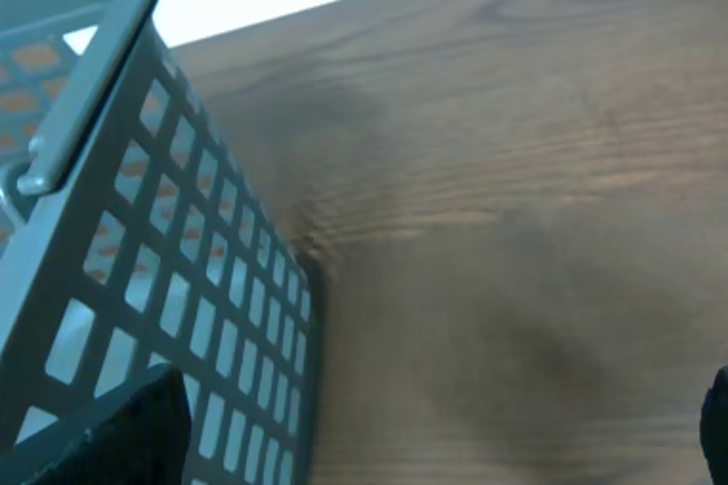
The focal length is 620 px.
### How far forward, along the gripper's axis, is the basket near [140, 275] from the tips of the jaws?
13.3cm

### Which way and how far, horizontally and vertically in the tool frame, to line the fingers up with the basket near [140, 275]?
Left: 11.9cm and down: 7.0cm

